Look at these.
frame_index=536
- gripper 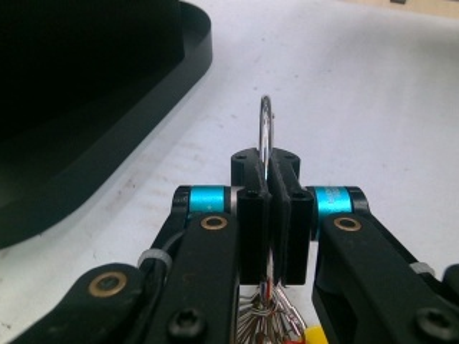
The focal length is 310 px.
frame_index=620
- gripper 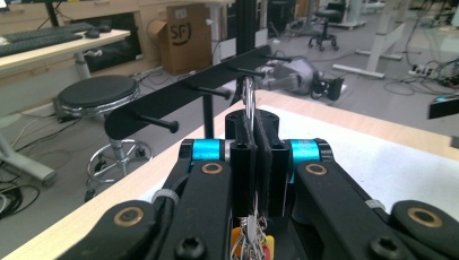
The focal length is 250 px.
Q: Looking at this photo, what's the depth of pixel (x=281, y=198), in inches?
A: 3.4
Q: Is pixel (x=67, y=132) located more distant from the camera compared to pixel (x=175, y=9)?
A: no
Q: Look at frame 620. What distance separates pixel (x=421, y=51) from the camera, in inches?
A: 118.0
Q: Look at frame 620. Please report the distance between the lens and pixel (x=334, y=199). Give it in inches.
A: 2.4
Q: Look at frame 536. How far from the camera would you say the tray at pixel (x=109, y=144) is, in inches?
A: 7.6
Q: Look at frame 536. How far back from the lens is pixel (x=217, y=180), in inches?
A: 7.8
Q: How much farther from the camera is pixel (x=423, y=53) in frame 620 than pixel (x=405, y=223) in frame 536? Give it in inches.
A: 107.6
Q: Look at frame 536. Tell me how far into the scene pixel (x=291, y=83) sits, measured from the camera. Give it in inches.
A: 10.6
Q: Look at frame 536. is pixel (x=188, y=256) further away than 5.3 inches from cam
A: no
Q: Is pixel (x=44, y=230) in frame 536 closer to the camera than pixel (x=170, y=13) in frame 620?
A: yes
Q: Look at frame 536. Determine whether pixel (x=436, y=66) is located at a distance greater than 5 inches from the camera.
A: yes
